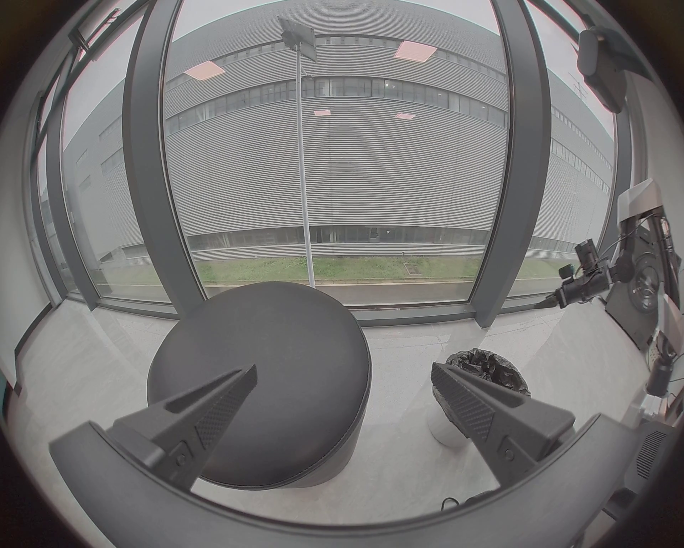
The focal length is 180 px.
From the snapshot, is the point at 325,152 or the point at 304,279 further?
the point at 304,279

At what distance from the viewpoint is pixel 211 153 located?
1.633 feet

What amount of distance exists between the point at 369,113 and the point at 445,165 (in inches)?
12.60

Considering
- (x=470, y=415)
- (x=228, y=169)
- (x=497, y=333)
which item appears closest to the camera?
(x=470, y=415)

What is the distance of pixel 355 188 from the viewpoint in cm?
60.9

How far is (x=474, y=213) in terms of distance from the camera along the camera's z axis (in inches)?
25.59

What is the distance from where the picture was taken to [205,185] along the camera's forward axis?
0.554 m

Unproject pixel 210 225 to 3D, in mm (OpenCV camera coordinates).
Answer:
(-543, -200, 637)

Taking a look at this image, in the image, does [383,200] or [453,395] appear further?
[383,200]

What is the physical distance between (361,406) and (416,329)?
0.727 m

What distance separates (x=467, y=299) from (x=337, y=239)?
74.4 cm

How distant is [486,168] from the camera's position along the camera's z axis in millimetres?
550

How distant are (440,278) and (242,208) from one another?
899mm

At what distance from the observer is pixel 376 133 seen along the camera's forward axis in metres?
0.510

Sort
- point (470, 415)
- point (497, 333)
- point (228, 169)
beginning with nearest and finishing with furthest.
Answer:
point (470, 415) < point (228, 169) < point (497, 333)

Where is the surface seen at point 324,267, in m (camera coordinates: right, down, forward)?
(-0.081, -0.030, 0.770)

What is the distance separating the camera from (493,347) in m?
0.679

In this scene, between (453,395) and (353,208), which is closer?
(453,395)

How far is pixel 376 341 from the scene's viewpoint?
755 mm

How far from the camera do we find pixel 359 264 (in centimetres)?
76.9

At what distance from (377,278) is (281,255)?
418mm

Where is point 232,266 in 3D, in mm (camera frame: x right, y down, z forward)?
(-492, -37, 743)

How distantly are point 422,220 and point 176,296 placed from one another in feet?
3.512
